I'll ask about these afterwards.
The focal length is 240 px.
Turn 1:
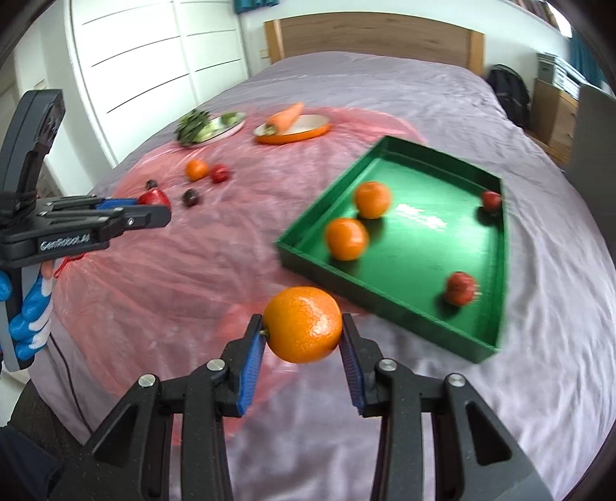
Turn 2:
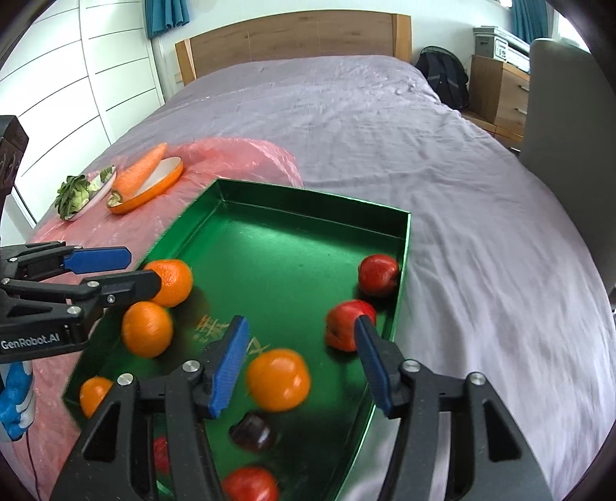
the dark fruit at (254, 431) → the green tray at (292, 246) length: 16.0 cm
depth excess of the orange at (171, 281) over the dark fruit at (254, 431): 6.0 cm
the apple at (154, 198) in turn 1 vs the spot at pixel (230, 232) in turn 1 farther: the spot at pixel (230, 232) in turn 1
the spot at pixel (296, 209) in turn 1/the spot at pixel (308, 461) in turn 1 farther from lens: the spot at pixel (296, 209) in turn 1
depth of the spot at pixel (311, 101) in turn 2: 57.9 cm
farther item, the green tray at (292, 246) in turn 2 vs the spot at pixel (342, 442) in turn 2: the green tray at (292, 246) in turn 2
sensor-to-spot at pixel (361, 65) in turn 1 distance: 92.4 cm
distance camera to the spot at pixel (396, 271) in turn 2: 16.2 cm
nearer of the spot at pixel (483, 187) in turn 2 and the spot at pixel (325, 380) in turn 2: the spot at pixel (325, 380) in turn 2
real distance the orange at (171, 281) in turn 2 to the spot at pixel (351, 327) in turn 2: 13.8 cm
